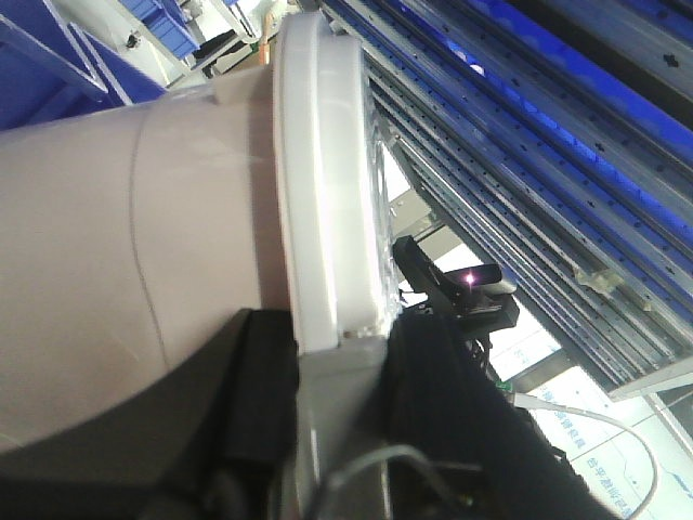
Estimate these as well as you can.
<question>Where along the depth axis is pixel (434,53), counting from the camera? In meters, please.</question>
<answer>Its depth is about 0.686 m.</answer>
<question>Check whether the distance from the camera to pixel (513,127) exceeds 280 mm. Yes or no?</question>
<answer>Yes</answer>
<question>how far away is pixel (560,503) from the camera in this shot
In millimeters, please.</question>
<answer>About 61 mm.</answer>
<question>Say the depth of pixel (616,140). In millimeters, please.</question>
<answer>It's 442 mm away.</answer>
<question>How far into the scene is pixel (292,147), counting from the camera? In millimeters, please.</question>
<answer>It's about 92 mm away.</answer>
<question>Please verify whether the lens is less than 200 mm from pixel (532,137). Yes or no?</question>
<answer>No</answer>
